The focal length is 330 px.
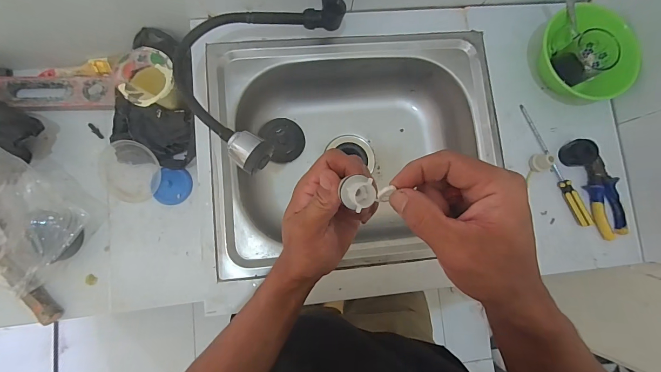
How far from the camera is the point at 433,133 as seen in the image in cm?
67.6

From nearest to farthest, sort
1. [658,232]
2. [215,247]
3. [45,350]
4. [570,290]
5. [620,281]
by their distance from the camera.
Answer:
[215,247], [658,232], [620,281], [570,290], [45,350]

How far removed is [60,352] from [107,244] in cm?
97.5

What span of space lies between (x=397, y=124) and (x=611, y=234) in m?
0.424

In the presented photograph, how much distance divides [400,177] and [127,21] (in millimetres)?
720

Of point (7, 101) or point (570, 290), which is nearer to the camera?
point (7, 101)

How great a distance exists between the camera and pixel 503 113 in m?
0.591

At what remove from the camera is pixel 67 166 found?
64.5 centimetres

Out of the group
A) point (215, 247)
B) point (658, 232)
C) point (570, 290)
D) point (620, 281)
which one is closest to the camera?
point (215, 247)

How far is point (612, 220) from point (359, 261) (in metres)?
0.449

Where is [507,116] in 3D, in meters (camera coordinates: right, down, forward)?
(0.320, -0.125, 0.590)

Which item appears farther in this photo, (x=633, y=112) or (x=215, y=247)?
(x=633, y=112)

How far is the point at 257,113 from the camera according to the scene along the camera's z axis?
63.4 centimetres

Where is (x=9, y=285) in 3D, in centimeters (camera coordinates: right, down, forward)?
(-58.0, 18.1, 58.8)

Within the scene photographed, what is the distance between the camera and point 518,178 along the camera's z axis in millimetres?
208

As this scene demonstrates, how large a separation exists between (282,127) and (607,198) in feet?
1.981

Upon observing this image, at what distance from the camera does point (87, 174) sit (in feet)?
2.101

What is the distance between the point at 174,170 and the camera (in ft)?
2.138

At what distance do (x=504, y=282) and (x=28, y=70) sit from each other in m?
0.892

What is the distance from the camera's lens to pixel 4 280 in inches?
23.04

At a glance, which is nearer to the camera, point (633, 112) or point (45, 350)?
point (633, 112)

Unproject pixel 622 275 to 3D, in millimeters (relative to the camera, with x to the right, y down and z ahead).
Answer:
(570, 175, 641)

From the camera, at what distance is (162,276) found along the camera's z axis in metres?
0.636
